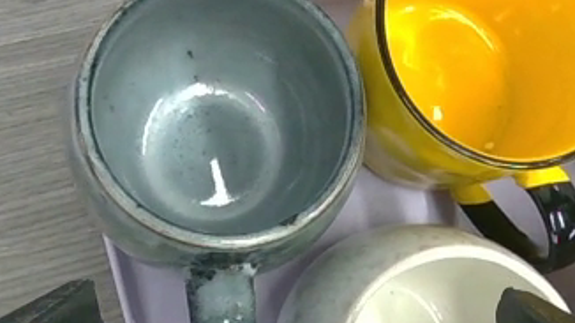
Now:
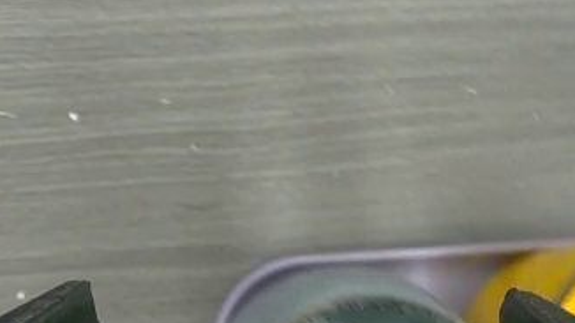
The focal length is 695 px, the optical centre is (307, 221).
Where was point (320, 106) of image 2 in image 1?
out of view
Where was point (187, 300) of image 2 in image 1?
[42, 93]
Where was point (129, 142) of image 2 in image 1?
out of view
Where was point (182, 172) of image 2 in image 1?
out of view
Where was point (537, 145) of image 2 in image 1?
out of view
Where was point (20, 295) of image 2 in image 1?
out of view
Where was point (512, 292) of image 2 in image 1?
on the gripper
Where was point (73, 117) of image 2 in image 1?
out of view
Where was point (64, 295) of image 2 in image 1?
on the gripper
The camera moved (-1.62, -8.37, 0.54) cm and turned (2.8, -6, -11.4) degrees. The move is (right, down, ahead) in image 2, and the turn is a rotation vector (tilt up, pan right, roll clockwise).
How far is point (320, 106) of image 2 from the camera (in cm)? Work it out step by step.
In image 1: out of view, so can't triangulate
Depth by eye: about 28.6 cm
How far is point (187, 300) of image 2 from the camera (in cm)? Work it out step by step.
In image 1: (42, 93)
Lens distortion: small
Corrected for the turn = (42, 93) rotated by (-2.8, 6, 11.4) degrees = (150, 90)
Parallax in y = 90 - 300 = -210 px
Pixels from centre = 90 - 221 = -131 px
Depth = (focal length * move down - pixels from centre * move ahead) / parallax = (695 * (-8.37) - (-131) * 0.54) / (-210) = (-5817.15 - (-70.74)) / (-210) = -5746.41 / (-210) = 27.4 cm
